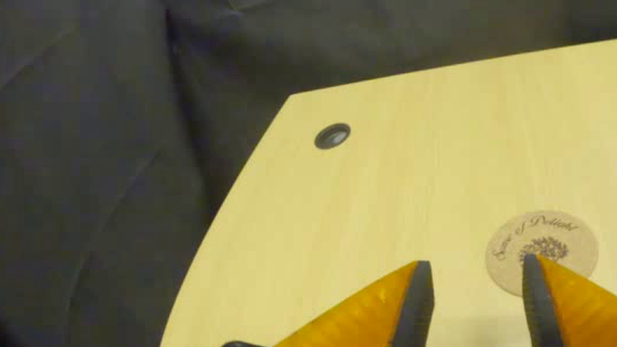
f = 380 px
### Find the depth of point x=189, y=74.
That's 984 millimetres.

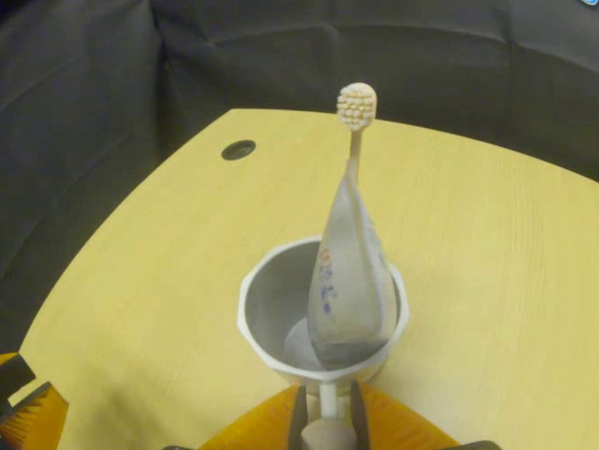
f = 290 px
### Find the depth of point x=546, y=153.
That's 321 millimetres.

